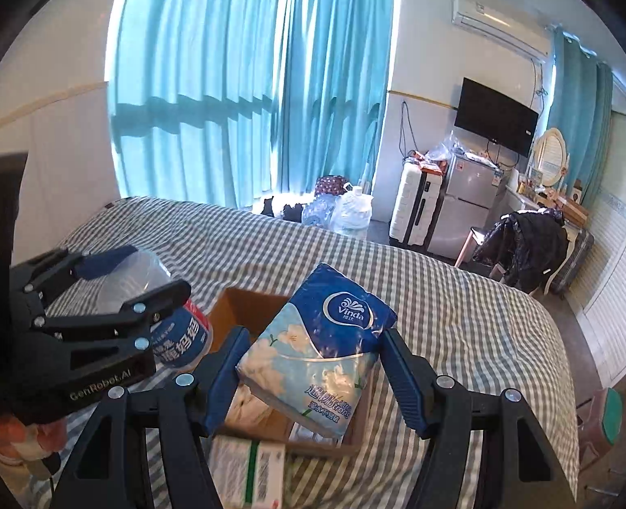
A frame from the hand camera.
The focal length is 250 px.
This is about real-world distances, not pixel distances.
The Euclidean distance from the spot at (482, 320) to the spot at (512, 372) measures 16.4 centimetres.
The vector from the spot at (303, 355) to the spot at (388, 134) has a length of 214.7 centimetres.
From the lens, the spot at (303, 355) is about 9.5 centimetres away.
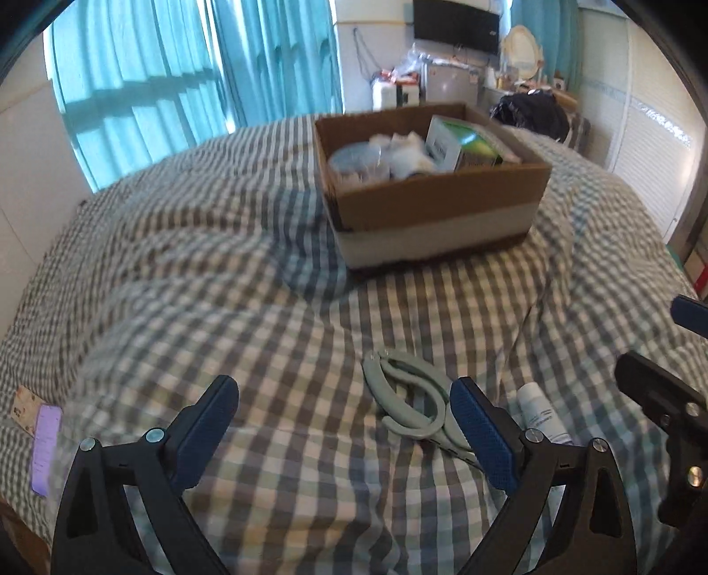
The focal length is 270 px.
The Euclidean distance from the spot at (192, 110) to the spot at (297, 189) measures 152.9 centimetres.
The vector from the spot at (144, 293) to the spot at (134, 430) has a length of 13.6 centimetres.
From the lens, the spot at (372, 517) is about 11.1 centimetres away.
